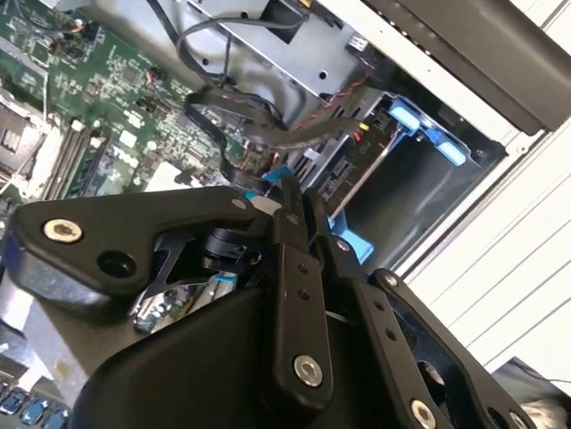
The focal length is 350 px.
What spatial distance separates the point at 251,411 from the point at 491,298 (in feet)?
1.365

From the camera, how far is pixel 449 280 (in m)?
0.392

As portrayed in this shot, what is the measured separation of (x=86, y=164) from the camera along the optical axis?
1.090ft

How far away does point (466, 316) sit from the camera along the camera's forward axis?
0.408 meters

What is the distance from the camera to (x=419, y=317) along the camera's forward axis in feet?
0.343

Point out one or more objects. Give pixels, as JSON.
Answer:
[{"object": "black disk wire", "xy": [253, 121]}]

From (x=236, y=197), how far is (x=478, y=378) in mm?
85

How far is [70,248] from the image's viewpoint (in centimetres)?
6.8

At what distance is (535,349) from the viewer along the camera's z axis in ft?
1.818

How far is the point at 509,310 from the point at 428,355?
1.250ft

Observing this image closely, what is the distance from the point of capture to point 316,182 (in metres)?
0.209

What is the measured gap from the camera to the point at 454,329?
41.7 centimetres

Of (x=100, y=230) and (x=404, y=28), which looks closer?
(x=100, y=230)

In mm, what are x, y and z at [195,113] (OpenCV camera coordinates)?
(-80, -90, 319)

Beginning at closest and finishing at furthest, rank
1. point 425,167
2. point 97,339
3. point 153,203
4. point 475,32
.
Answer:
point 97,339 < point 153,203 < point 475,32 < point 425,167

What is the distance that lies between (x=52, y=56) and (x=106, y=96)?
56mm

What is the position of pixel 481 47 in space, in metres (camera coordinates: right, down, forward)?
(0.088, -0.074, 0.156)

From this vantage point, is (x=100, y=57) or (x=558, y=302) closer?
(x=100, y=57)
